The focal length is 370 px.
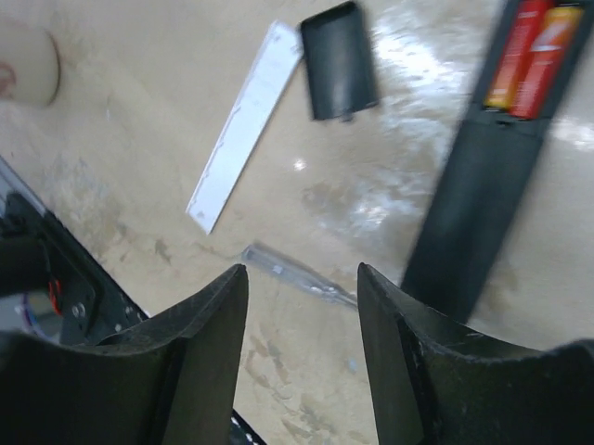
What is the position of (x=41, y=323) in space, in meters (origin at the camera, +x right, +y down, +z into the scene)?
(-0.317, 0.114, 0.434)

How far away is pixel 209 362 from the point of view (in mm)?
91

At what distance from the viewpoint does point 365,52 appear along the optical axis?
19.1cm

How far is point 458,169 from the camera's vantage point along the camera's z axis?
16.9 cm

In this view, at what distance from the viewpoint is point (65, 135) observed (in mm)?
367

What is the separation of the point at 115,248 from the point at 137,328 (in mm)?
298

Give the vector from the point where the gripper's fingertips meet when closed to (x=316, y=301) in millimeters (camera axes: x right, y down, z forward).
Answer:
(9, 29, 85)

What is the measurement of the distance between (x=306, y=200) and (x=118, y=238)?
0.695 feet

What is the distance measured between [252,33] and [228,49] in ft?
0.072

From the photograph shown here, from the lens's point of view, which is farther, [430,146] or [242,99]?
[242,99]

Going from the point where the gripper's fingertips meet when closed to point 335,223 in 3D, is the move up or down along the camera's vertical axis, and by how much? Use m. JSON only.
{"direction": "up", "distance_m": 0.020}

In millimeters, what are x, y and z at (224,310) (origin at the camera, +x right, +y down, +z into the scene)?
(-23, 24, 106)

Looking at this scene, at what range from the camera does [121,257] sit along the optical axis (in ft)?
1.126

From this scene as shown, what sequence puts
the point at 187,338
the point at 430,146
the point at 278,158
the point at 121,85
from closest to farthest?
the point at 187,338
the point at 430,146
the point at 278,158
the point at 121,85

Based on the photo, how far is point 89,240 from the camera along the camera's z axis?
1.210 ft

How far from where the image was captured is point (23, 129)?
41.3 cm

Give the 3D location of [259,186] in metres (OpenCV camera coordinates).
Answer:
(-0.030, -0.028, 0.246)

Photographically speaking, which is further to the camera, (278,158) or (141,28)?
(141,28)

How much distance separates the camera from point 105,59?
12.50 inches

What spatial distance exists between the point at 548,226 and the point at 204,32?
0.244m

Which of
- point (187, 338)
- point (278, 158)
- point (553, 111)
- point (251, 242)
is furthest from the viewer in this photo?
point (251, 242)

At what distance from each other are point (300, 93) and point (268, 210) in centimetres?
7.7

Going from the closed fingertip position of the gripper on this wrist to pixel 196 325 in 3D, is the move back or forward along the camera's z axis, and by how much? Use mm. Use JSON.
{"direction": "back", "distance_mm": 65}

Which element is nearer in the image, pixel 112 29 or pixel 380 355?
pixel 380 355

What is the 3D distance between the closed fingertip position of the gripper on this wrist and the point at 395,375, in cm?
7.1

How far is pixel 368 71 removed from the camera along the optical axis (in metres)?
0.193

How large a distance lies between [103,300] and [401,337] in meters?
0.364
